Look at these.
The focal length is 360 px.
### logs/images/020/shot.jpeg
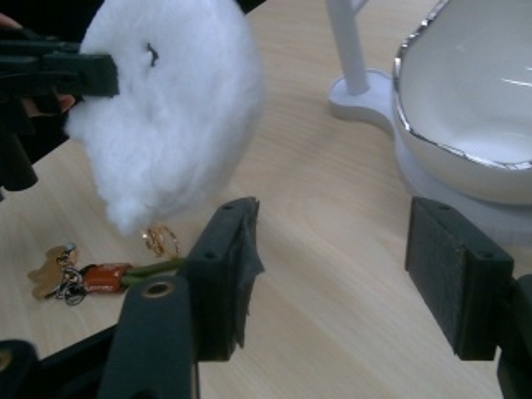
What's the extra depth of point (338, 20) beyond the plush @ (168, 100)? approx. 9.2 centimetres
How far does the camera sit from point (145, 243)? approx. 31.7 centimetres
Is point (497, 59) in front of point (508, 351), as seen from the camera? no
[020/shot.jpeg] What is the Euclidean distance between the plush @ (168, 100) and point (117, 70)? approx. 6.4 centimetres
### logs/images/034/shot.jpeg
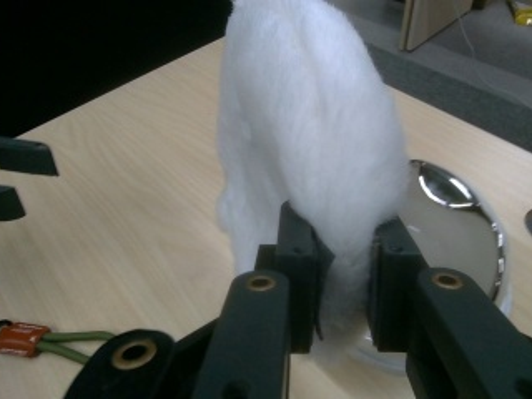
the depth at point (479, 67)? approx. 153.6 centimetres
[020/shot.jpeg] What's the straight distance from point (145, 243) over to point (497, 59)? approx. 29.6 centimetres
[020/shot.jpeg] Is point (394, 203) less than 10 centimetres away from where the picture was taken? no
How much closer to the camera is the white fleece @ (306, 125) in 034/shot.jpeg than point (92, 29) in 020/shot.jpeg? 14.2 centimetres
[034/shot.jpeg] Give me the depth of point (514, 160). approx. 37.2 centimetres
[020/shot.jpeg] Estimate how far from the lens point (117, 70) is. approx. 22.4 centimetres
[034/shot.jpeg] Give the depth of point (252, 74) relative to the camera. approx. 9.9 centimetres
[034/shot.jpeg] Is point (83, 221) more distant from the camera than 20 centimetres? yes
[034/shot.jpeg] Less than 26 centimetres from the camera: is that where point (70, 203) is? no
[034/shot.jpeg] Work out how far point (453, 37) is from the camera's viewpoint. approx. 171.3 centimetres
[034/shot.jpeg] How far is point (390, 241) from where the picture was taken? approx. 7.6 centimetres
